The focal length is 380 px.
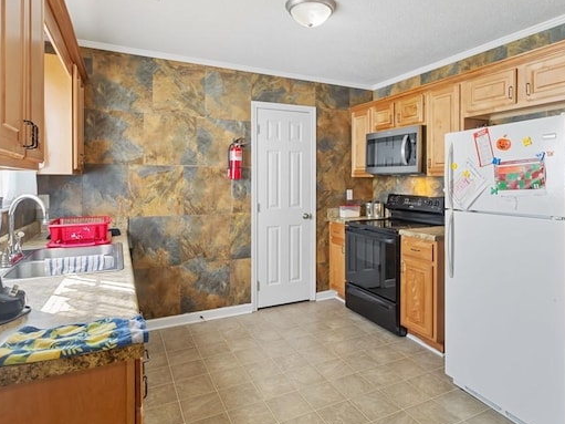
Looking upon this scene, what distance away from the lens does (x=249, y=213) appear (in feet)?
13.2

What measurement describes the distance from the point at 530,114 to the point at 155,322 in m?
3.68

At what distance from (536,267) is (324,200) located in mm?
2652

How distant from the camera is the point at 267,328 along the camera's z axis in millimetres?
3600

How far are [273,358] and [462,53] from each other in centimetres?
309

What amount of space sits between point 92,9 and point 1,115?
2042 millimetres

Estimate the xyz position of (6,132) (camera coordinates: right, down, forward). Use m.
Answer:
(-0.78, -0.23, 1.13)

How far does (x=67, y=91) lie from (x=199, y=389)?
227cm

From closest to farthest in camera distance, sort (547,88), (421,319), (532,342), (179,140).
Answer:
(532,342), (547,88), (421,319), (179,140)

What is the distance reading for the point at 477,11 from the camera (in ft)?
8.32

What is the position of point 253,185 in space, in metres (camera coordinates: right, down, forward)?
(-0.29, -0.28, 4.02)

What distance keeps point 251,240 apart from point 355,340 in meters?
1.48

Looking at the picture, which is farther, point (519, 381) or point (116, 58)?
point (116, 58)

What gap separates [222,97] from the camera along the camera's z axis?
3.84 meters

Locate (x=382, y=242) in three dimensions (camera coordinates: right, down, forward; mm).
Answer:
(909, 282, 3407)

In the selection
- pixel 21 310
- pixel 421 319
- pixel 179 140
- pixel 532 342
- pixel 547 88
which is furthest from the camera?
pixel 179 140

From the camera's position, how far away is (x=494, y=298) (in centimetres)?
214

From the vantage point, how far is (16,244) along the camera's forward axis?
7.76ft

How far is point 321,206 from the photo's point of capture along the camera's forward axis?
4.37m

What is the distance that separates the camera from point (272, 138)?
4.10 meters

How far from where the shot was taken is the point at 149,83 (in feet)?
11.7

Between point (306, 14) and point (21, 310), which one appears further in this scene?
point (306, 14)

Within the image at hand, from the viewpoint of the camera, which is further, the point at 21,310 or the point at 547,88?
the point at 547,88
